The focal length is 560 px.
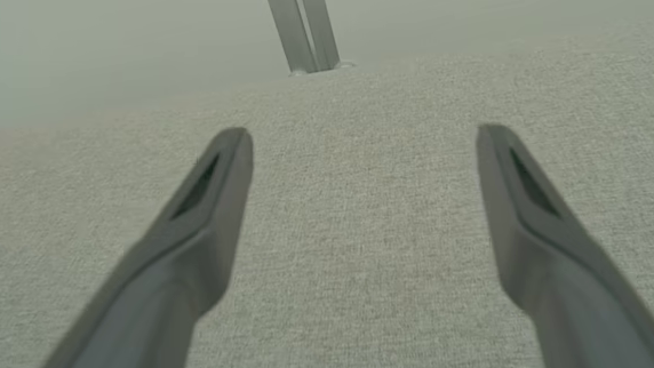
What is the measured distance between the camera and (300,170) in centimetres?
35.3

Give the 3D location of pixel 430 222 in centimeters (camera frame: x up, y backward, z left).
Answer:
(-1.9, -29.1, -5.3)

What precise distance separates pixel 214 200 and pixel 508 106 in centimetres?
30.4

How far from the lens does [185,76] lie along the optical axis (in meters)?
0.841

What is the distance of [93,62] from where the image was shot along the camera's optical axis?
2.777ft

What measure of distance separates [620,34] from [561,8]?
32.7cm

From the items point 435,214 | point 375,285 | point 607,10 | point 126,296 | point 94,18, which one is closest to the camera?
point 126,296

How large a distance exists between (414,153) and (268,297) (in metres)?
0.123

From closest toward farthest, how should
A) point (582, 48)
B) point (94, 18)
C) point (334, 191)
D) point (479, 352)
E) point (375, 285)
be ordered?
point (479, 352) → point (375, 285) → point (334, 191) → point (582, 48) → point (94, 18)

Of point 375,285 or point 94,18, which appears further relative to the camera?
point 94,18

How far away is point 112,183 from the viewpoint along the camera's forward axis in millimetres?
400

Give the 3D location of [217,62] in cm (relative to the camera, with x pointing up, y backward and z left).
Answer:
(17.9, -82.2, 16.0)

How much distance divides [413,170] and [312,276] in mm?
87

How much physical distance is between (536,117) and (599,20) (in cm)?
46.3

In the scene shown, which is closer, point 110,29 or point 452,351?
point 452,351

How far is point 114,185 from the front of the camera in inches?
15.61

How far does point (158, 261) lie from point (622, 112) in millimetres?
320

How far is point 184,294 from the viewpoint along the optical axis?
0.081 m

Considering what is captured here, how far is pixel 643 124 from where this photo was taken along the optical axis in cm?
31.3

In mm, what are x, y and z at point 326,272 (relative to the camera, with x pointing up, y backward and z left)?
(-42, -282, 0)

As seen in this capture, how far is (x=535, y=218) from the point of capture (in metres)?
0.087

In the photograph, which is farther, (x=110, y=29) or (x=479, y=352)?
(x=110, y=29)

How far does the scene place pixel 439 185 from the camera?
31.0 cm
